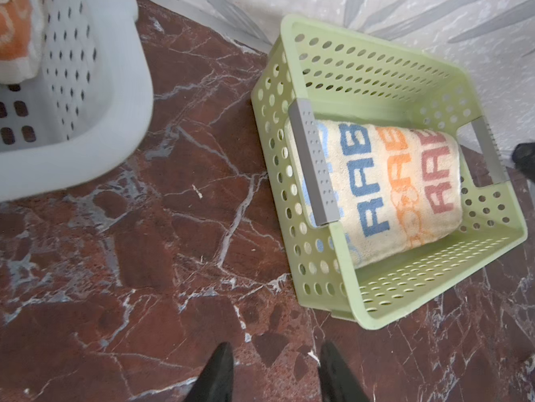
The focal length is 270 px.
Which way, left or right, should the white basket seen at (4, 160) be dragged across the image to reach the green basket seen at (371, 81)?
right
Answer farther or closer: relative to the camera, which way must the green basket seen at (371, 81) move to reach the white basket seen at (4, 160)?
closer
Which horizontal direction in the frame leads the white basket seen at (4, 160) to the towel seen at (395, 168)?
right
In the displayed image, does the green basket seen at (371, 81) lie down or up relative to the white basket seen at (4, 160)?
up
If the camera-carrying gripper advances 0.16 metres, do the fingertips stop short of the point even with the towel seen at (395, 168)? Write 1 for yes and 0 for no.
1
